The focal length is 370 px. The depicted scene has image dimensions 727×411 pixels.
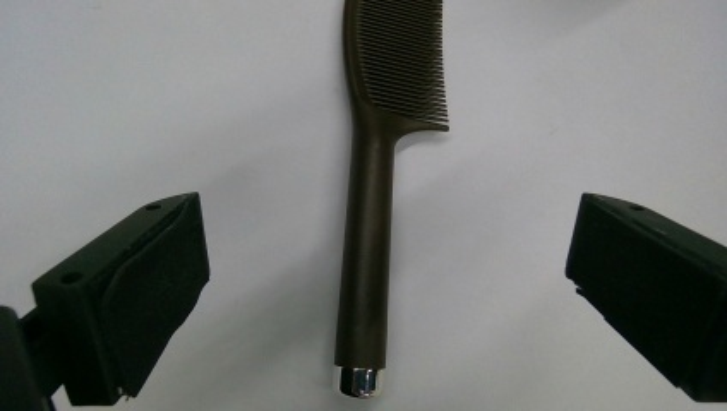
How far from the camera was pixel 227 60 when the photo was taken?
172mm

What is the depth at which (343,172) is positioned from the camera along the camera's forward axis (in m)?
0.168

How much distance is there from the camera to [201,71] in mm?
169

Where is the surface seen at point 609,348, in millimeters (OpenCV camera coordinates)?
(111, 65, 167)

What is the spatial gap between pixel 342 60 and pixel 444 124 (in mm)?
59

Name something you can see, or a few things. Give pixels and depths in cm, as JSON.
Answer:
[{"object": "comb", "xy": [369, 172], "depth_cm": 15.4}]

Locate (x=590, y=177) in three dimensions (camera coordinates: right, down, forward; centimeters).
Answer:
(11.5, -1.5, 18.8)

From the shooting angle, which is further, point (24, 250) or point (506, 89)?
point (506, 89)

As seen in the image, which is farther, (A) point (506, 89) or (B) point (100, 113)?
(A) point (506, 89)

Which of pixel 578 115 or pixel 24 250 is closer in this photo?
pixel 24 250

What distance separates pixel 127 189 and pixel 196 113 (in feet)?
0.140

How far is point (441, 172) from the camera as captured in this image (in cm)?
17.5

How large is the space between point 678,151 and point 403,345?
0.605 ft

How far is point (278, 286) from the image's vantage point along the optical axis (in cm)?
15.1

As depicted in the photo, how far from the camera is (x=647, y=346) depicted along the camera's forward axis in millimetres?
62

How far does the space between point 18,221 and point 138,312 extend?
11.8 cm

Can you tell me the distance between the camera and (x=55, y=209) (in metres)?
0.144

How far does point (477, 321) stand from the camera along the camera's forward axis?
0.161 metres
